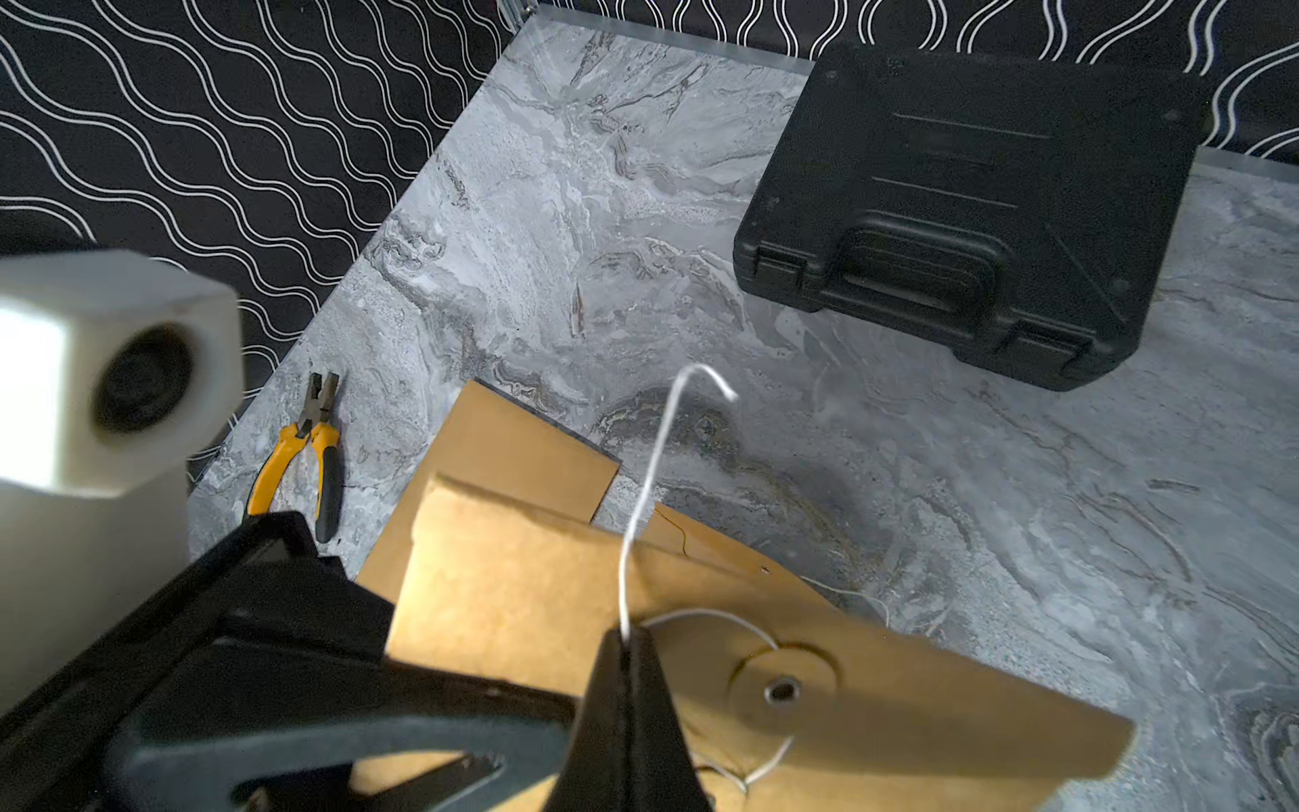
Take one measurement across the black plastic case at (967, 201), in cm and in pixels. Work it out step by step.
True size ≈ 19.3 cm
Opposite edges: (923, 338), (1014, 58)
Size in the image = √((1014 - 923)² + (338 - 58)²) = 294 px
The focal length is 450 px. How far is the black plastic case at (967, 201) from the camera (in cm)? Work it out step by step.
Depth = focal length × true size / size in the image = 450 × 19.3 / 294 = 29.5 cm
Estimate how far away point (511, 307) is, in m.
0.452
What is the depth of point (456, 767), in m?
0.105
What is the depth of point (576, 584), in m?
0.091
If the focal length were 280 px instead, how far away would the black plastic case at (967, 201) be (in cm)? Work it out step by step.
Depth = focal length × true size / size in the image = 280 × 19.3 / 294 = 18.4 cm
